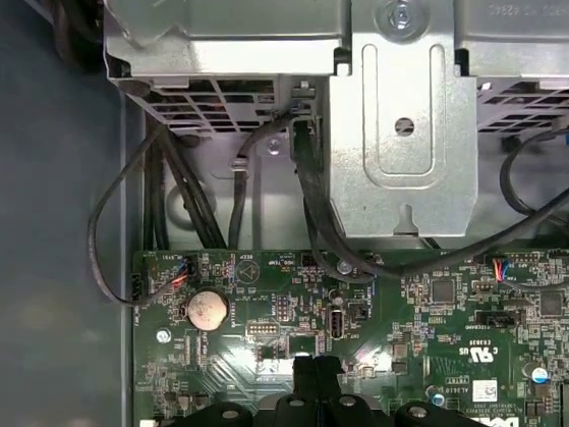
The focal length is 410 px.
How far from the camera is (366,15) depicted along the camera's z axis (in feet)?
0.429

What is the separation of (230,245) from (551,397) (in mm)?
189

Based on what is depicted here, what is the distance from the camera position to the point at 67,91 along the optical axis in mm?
153

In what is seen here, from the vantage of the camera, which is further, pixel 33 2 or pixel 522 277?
pixel 522 277

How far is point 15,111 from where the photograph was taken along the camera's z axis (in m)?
0.122

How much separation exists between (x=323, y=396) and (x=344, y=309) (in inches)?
3.78

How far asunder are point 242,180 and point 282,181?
0.022 metres

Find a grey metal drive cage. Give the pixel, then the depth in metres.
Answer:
(404,122), 0.131 metres

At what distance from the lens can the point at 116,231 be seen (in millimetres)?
198

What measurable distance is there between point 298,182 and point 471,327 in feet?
0.394

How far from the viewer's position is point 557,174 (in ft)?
0.737

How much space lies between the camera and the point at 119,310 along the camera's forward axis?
0.658 ft

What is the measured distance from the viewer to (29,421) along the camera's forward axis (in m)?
0.128

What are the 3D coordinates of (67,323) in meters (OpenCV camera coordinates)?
(-0.082, 0.042, 0.153)

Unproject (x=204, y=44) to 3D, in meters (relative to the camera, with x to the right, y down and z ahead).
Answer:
(-0.026, -0.056, 0.133)

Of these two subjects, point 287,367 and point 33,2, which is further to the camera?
point 287,367

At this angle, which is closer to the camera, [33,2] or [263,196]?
[33,2]

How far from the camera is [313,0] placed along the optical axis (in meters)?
0.132
